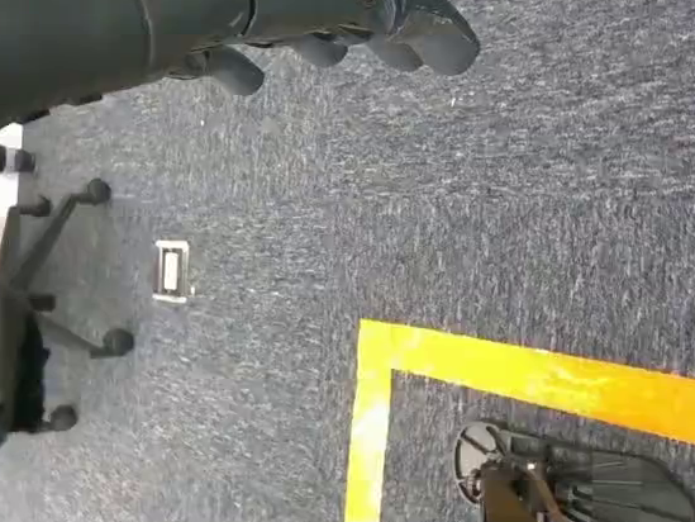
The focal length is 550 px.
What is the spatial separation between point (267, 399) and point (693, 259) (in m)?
0.585

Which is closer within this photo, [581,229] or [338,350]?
[581,229]

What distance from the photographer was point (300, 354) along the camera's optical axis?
2.575 ft

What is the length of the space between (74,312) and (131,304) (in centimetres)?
23.5

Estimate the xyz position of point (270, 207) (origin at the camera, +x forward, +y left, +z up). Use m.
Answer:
(0.831, 0.117, 0.082)

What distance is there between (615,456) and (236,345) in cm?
56.7

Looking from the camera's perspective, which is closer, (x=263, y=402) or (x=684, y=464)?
(x=684, y=464)

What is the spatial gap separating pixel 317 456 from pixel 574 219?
1.525ft

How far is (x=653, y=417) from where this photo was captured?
496 mm

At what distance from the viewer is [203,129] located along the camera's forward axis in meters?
0.943

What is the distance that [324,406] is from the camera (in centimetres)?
75.6

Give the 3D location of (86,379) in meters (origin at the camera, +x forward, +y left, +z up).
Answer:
(1.179, 0.570, -0.259)

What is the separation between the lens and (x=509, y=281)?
0.586 m

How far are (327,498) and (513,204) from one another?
467mm

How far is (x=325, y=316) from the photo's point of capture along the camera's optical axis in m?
0.755

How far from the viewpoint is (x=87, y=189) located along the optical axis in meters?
1.128

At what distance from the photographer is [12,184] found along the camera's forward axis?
1.387m

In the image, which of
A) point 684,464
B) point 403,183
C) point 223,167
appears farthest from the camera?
point 223,167

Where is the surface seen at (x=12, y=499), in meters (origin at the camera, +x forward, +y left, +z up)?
(1.466, 0.919, -0.655)

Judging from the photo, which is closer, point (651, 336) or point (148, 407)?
point (651, 336)

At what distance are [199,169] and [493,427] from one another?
643 millimetres

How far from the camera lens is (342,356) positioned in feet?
2.415

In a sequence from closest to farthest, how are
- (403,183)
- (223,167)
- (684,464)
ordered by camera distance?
(684,464)
(403,183)
(223,167)
